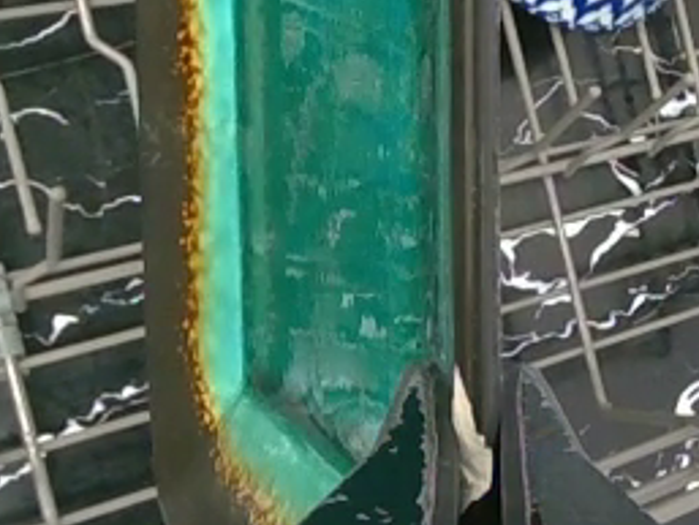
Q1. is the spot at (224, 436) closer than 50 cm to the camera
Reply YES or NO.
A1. YES

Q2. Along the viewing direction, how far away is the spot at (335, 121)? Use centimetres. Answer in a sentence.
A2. The spot at (335, 121) has a depth from the camera of 19.1 cm.

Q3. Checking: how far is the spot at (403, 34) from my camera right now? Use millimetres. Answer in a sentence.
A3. The spot at (403, 34) lies at roughly 156 mm from the camera.

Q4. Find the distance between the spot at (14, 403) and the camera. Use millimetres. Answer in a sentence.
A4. The depth of the spot at (14, 403) is 368 mm.

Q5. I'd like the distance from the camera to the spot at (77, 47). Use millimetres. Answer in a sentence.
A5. The camera is separated from the spot at (77, 47) by 417 mm.

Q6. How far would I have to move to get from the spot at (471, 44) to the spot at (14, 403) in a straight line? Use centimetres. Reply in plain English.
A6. Straight-line distance, the spot at (471, 44) to the spot at (14, 403): 29.2 cm.

